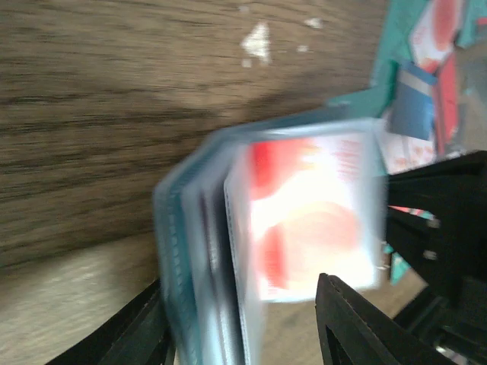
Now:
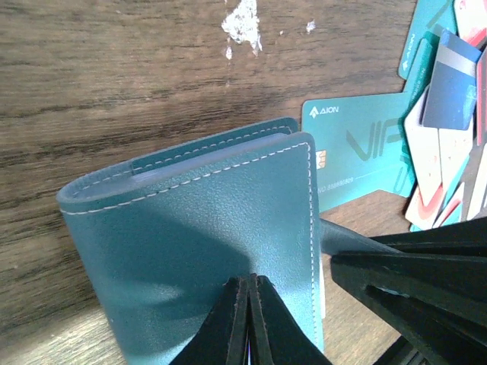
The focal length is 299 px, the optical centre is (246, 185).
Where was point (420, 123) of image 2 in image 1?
[390, 131]
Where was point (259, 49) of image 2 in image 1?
[268, 62]
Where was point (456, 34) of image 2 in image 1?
[412, 62]
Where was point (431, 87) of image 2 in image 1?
[396, 103]
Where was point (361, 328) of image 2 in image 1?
hidden
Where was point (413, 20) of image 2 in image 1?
[379, 49]
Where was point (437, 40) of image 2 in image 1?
[399, 66]
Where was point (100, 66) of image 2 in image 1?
[167, 65]
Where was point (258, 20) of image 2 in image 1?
[267, 42]
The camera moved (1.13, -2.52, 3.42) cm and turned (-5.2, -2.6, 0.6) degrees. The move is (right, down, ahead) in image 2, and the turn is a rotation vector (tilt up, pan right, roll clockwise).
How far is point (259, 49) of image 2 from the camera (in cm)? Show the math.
In image 1: (268, 62)
Lens distortion: small
Corrected for the turn = (268, 62) rotated by (5.2, 2.6, -0.6) degrees = (281, 28)
Shift in x = 281 - 259 = 22 px
Pixels from centre = 281 - 246 = 35 px
Depth = (focal length × move right - pixels from centre × move ahead) / shift = (299 × 1.13 - 35 × 3.42) / 22 = (337.87 - 119.7) / 22 = 218.17 / 22 = 9.9 cm
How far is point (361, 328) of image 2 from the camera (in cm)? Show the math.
In image 1: hidden, so can't triangulate
Depth ≈ 21.8 cm
